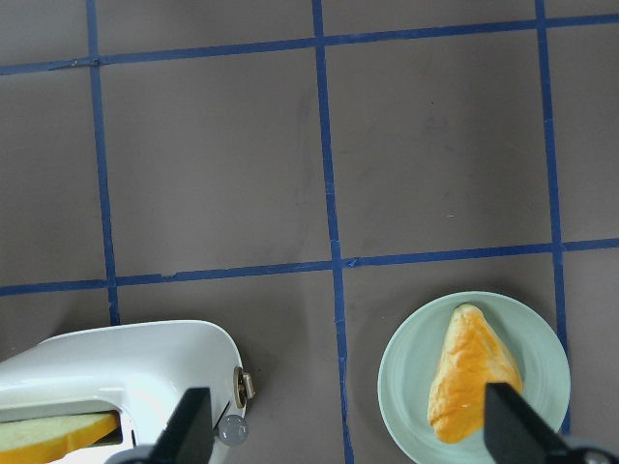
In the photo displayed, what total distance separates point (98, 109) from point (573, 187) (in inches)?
20.27

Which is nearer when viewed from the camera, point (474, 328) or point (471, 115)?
point (474, 328)

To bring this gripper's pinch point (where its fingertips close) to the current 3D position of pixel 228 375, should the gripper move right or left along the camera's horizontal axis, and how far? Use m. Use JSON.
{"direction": "left", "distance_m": 0.093}

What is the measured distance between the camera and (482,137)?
475 millimetres

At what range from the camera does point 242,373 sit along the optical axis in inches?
17.77

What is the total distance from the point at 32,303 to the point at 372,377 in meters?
0.38

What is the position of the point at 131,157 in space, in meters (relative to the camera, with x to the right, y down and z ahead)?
(-0.198, -0.077, 0.480)

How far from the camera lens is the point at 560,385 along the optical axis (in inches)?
18.25

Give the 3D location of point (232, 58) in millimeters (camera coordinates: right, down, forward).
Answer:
(-88, -182, 475)

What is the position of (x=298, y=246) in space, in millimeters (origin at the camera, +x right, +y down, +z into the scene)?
(-18, 18, 481)

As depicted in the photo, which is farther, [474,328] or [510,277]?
[510,277]

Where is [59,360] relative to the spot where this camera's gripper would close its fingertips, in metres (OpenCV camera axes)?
(-0.221, 0.048, 0.206)

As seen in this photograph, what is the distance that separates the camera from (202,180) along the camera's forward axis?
480 millimetres

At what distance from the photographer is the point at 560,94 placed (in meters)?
0.47

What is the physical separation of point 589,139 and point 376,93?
0.761 ft

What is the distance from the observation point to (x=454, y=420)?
44.1 centimetres

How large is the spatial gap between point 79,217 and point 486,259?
0.44 m

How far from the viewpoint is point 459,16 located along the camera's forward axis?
471mm

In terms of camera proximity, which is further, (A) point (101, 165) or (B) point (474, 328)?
(A) point (101, 165)

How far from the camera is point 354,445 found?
0.49m

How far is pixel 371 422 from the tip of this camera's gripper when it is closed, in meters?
0.36

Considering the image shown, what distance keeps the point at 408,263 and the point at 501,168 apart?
0.14m

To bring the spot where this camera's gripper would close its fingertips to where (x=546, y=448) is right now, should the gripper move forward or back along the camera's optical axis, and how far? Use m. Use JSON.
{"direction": "back", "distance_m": 0.050}

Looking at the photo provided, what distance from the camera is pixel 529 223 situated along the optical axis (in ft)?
1.56

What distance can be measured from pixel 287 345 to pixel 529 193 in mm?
306
